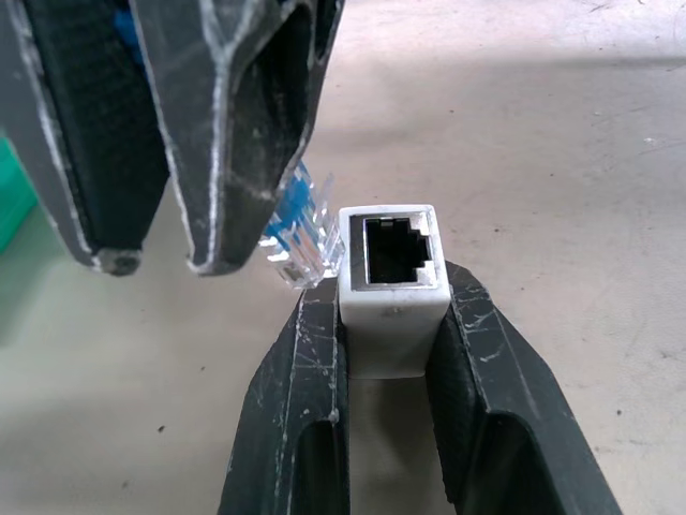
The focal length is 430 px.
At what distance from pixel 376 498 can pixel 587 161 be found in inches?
4.29

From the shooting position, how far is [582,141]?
0.424ft

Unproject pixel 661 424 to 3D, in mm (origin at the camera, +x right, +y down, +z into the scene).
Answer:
(61, 32, 80)

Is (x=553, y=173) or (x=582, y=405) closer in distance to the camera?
(x=582, y=405)

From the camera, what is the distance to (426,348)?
0.258ft

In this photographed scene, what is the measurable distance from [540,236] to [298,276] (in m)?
0.07

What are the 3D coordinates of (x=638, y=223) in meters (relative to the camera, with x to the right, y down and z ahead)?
(0.077, -0.009, 0.109)

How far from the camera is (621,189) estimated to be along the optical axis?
0.381 ft

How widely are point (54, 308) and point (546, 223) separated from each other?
5.15 inches

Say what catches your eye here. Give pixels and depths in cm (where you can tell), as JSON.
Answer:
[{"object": "clear plug", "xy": [298, 245]}, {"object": "white coupler", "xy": [389, 290], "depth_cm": 6.8}]

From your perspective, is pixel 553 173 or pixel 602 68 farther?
pixel 602 68

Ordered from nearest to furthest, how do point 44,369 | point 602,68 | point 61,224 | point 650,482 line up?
point 61,224 < point 650,482 < point 44,369 < point 602,68

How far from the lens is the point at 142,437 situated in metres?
0.09

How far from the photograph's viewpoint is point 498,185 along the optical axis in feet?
0.40

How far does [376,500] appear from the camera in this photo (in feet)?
0.25

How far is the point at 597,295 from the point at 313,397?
0.07 metres

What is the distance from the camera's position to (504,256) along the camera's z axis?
10.5 cm

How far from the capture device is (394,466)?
0.255 feet
